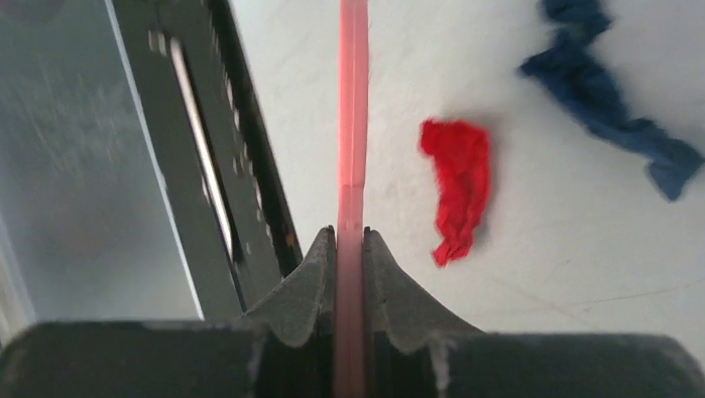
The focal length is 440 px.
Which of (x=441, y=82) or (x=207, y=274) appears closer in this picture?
(x=441, y=82)

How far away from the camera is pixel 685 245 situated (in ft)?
0.932

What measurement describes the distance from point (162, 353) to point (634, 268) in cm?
34.2

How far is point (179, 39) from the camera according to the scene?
0.426m

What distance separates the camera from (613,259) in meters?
0.304

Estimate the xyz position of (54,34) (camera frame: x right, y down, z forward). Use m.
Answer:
(-0.347, -0.192, 0.500)

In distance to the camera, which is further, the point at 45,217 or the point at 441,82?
the point at 45,217

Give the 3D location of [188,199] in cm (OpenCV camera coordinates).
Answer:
(-17.3, 0.0, 45.9)

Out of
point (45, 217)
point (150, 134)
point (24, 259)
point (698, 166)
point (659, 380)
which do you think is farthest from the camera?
point (24, 259)

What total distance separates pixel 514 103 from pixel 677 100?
98 millimetres

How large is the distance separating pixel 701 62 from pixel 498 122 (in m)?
0.124

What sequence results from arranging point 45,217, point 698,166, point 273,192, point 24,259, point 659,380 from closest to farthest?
point 659,380 → point 698,166 → point 273,192 → point 45,217 → point 24,259

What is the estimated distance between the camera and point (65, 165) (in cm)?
53.7

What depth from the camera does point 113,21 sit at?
0.456m

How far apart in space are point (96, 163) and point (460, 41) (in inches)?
17.16

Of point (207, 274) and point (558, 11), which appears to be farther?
point (207, 274)

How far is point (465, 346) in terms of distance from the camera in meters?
0.033

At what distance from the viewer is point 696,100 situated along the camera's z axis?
265mm

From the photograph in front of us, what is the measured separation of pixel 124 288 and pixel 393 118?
403 millimetres

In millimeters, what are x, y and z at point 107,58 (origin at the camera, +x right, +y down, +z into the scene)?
(-269, -154, 471)

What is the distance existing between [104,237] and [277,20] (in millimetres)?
349

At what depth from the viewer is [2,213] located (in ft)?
2.038

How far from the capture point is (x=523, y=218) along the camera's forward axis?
32.4cm
